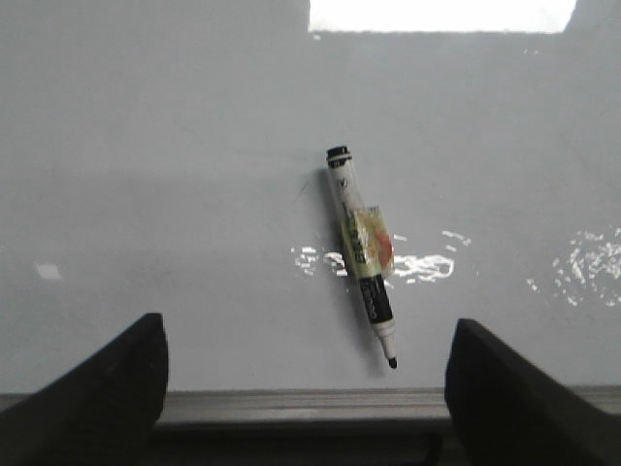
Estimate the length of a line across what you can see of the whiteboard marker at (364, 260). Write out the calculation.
Real span: about 13.2 cm
Edges: (337, 146), (389, 364)
Apparent span = sqrt((389 - 337)^2 + (364 - 146)^2) = 224 px
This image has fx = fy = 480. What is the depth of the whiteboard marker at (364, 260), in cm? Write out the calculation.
Depth = focal length * real span / apparent span = 480 * 13.2 / 224 = 28.3 cm
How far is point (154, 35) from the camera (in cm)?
30.0
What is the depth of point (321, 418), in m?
0.293
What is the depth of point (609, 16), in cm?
32.6
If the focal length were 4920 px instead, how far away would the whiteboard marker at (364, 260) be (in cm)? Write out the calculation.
Depth = focal length * real span / apparent span = 4920 * 13.2 / 224 = 289.9 cm
